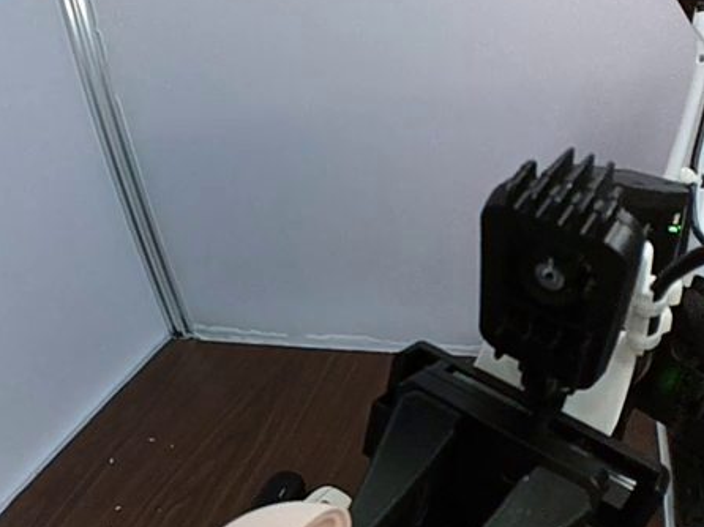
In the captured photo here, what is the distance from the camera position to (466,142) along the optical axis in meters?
0.596

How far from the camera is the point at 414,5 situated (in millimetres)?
545

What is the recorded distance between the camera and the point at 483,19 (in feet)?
1.727

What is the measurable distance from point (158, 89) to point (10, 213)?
0.896ft

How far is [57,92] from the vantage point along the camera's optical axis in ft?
2.155

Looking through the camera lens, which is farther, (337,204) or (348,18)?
(337,204)

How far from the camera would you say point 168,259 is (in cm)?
84.1

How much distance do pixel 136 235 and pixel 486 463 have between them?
2.526 feet

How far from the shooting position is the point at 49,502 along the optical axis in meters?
0.513

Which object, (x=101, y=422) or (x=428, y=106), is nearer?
(x=428, y=106)

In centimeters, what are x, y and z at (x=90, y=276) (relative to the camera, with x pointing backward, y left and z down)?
(-71.3, 38.1, 1.6)

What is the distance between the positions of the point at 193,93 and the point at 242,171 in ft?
0.426

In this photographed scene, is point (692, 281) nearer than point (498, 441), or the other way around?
point (498, 441)

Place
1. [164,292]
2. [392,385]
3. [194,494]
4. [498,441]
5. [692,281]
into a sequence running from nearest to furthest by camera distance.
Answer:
[498,441]
[392,385]
[692,281]
[194,494]
[164,292]

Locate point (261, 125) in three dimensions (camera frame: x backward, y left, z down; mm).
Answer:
(-676, 117, -182)

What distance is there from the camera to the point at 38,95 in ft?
2.048

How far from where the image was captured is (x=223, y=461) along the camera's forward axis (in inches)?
21.64

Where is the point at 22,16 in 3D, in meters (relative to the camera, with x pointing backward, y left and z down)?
(-0.587, 0.448, -0.353)

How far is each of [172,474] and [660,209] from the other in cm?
54.9

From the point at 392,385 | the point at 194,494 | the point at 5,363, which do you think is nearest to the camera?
the point at 392,385

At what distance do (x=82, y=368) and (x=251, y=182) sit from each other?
0.362 meters

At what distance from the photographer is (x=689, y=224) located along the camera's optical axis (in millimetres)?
226

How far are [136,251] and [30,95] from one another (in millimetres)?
303
